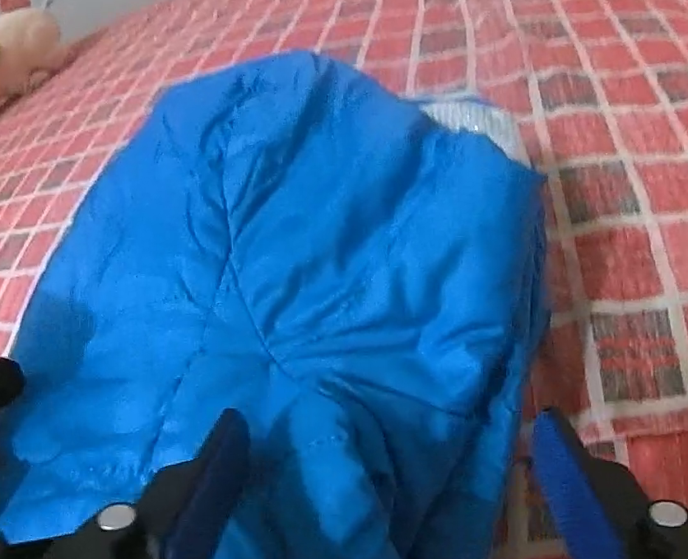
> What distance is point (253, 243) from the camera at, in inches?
6.6 inches
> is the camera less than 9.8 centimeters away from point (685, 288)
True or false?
False
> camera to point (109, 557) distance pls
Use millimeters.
62 millimeters
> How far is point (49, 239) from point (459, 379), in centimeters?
37.8 centimeters
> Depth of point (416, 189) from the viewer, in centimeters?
16.9 centimeters
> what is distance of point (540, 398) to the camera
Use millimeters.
196 millimeters
